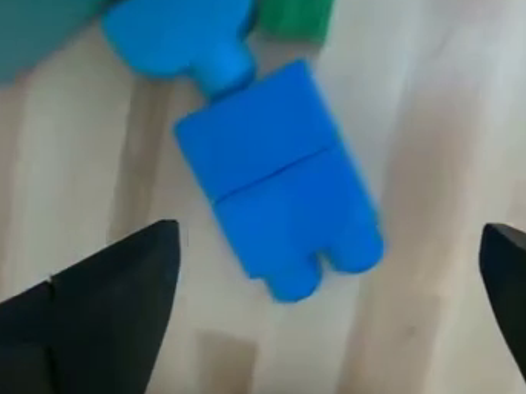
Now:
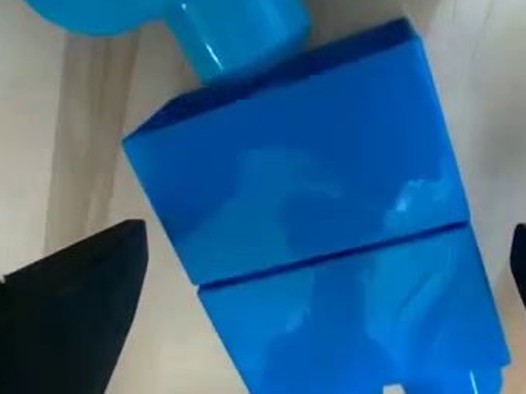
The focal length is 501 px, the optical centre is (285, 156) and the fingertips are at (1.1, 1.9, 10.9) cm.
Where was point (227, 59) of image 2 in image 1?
[218, 82]
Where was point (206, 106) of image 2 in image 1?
[214, 102]
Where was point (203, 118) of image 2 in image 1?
[213, 108]
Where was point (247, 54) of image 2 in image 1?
[227, 79]
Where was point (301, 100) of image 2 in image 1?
[254, 93]
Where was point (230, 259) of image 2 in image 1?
[229, 180]
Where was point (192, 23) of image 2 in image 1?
[201, 68]
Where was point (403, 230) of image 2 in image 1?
[310, 152]
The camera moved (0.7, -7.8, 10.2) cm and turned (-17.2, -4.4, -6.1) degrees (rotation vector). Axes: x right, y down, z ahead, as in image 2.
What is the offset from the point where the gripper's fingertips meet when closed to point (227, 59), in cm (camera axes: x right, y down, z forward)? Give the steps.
In image 1: (218, 82)
Lens distortion: small
Corrected for the turn = (218, 82) rotated by (17.2, 4.4, 6.1) degrees = (270, -88)
Disparity in y = -88 - 59 = -147 px
Pixels from centre = -88 - 156 = -244 px
Depth = (focal length × move down - pixels from centre × move ahead) / disparity = (501 × (-7.8) - (-244) × 10.2) / (-147) = (-3907.8 - (-2488.8)) / (-147) = -1419 / (-147) = 9.7 cm
Right of the camera = (x - centre x) × depth / focal length = (227 - 285) × 9.7 / 501 = -1.1 cm
Down from the camera = (y - centre y) × depth / focal length = (59 - 156) × 9.7 / 501 = -1.9 cm
Offset = (right, down, depth) - fingertips = (-1.1, -1.9, 9.7) - (1.1, 1.9, 10.9) = (-2.2, -3.8, -1.2) cm
Between the fingers? no
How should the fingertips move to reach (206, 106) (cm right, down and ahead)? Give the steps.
In image 1: (214, 102)
Lens distortion: small
Corrected for the turn = (214, 102) rotated by (17.2, 4.4, 6.1) degrees = (264, -65)
Disparity in y = -65 - 106 = -171 px
Pixels from centre = -65 - 156 = -221 px
Depth = (focal length × move down - pixels from centre × move ahead) / disparity = (501 × (-7.8) - (-221) × 10.2) / (-171) = (-3907.8 - (-2254.2)) / (-171) = -1653.6 / (-171) = 9.7 cm
Right of the camera = (x - centre x) × depth / focal length = (206 - 285) × 9.7 / 501 = -1.5 cm
Down from the camera = (y - centre y) × depth / focal length = (106 - 156) × 9.7 / 501 = -1.0 cm
Offset = (right, down, depth) - fingertips = (-1.5, -1.0, 9.7) - (1.1, 1.9, 10.9) = (-2.6, -2.9, -1.2) cm
Between the fingers? no
